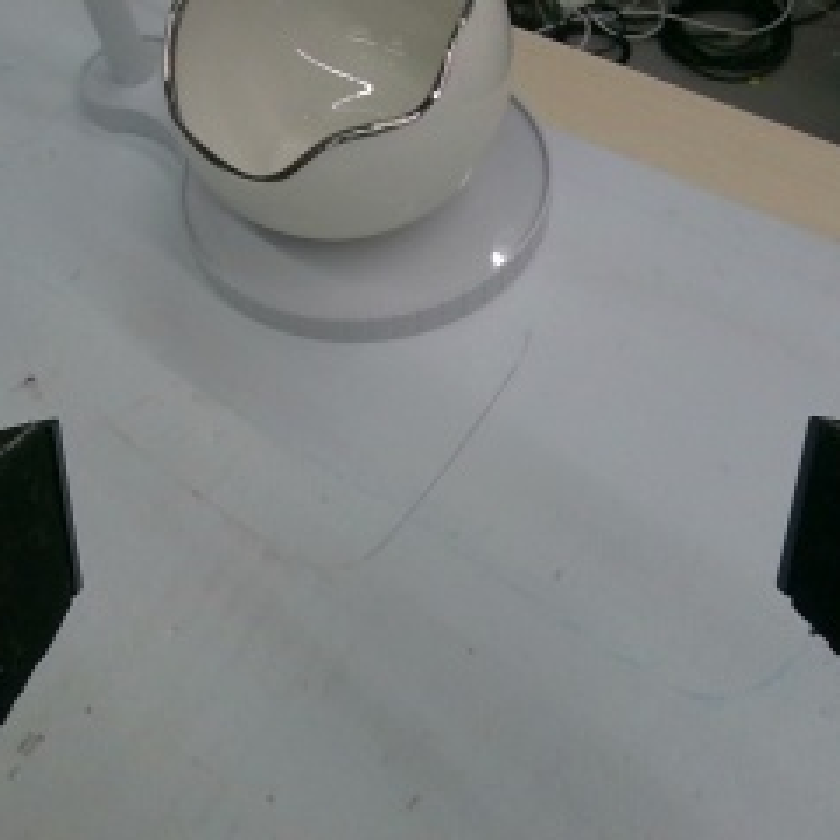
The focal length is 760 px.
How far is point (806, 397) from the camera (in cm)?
28.6
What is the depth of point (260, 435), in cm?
30.1
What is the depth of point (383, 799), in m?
0.235
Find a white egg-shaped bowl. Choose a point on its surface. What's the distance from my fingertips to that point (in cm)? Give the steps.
Where the fingertips would meet: pixel (405, 463), depth ~ 11.2 cm
White egg-shaped bowl: pixel (337, 96), depth ~ 34.9 cm
Ahead = object depth - fingertip depth = 34.9 - 11.2 = 23.7 cm
Right of the fingertips ~ -1.2 cm
Down from the fingertips ~ -15.5 cm
Straight-line distance = sqrt(ahead**2 + right**2 + down**2) = sqrt(23.7**2 + (-1.2)**2 + (-15.5)**2) = 28.3 cm
